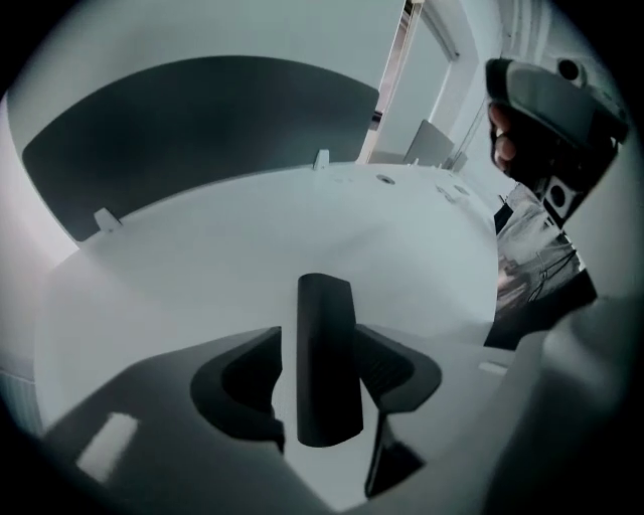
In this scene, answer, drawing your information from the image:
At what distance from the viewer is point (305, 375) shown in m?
0.109

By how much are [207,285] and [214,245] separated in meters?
0.061

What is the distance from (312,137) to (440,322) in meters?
0.469

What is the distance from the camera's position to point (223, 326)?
0.136 metres

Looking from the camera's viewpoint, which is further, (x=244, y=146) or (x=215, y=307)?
(x=244, y=146)

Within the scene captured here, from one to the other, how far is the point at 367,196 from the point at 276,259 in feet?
0.902

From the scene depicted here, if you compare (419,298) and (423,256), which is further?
(423,256)

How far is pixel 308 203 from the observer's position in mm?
282

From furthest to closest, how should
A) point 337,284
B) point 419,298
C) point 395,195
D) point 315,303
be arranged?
point 395,195 → point 419,298 → point 337,284 → point 315,303

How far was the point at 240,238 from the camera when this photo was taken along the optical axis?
20.4cm

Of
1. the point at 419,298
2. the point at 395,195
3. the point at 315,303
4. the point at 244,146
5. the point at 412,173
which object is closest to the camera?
the point at 315,303

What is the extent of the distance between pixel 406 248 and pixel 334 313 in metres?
0.203

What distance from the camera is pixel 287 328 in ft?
0.492

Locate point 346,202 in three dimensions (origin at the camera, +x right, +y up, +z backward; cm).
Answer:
(5.3, 11.5, -31.1)

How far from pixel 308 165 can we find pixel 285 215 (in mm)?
226

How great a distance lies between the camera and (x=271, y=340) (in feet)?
0.255

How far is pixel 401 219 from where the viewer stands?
0.322m

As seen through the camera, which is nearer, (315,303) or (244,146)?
(315,303)

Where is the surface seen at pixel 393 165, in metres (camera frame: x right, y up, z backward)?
(0.338, 0.426, -0.609)

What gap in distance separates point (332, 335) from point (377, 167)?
61.1 cm

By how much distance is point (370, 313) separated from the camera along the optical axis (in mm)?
179

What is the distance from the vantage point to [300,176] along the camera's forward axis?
343 millimetres

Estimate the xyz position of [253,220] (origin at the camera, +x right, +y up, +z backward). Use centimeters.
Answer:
(-11.0, 5.7, -22.9)
